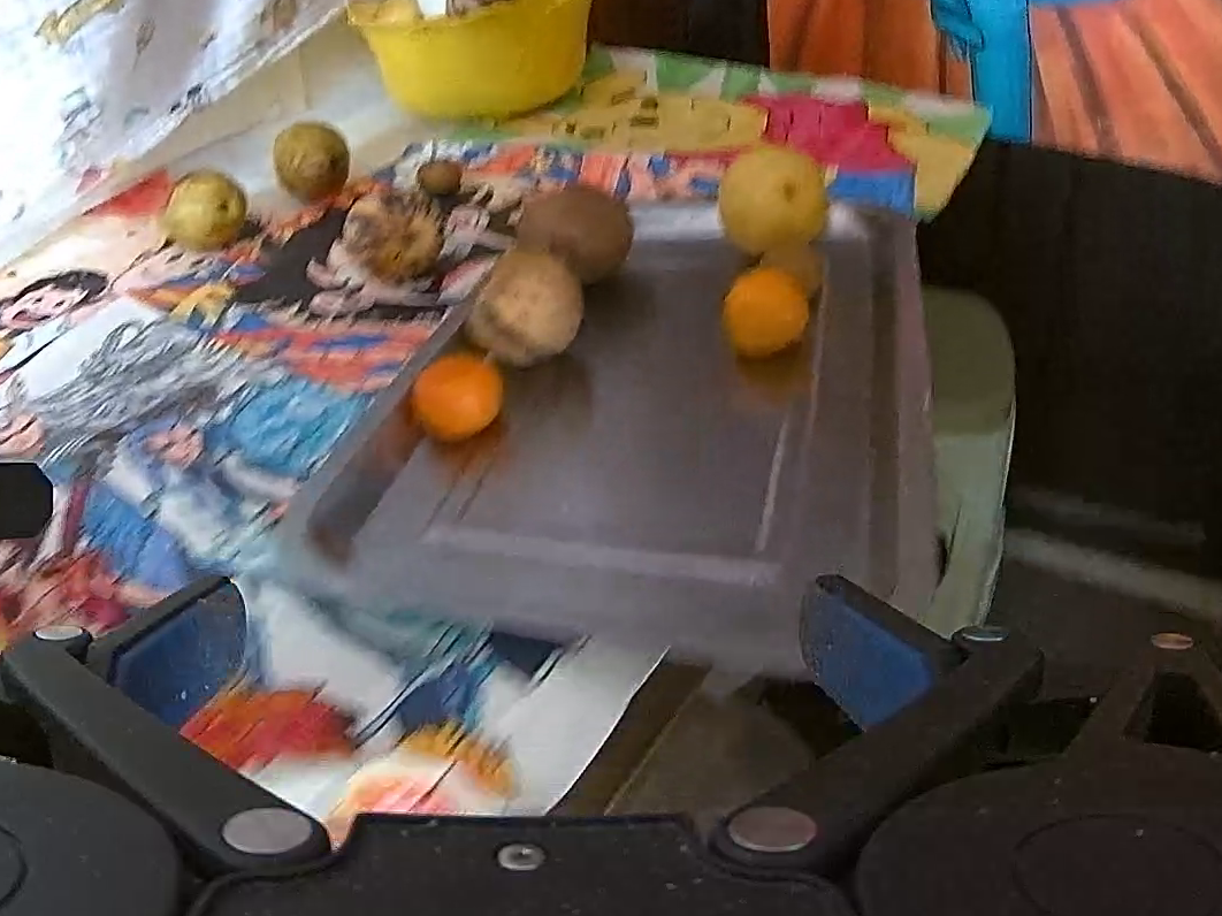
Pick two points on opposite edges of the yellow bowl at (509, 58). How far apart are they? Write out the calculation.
Actual size ≈ 16.4 cm
Edge pixels: (381, 70), (586, 31)
Apparent size = √((586 − 381)² + (70 − 31)²) = 209 px
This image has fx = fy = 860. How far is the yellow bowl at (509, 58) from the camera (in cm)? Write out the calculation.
Distance from the camera = focal length × actual size / apparent size = 860 × 16.4 / 209 = 67.5 cm
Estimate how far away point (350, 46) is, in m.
0.722
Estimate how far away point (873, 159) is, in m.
0.529
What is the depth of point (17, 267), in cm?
52.8
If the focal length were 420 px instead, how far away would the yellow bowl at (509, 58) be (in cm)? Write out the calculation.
Distance from the camera = focal length × actual size / apparent size = 420 × 16.4 / 209 = 33.0 cm
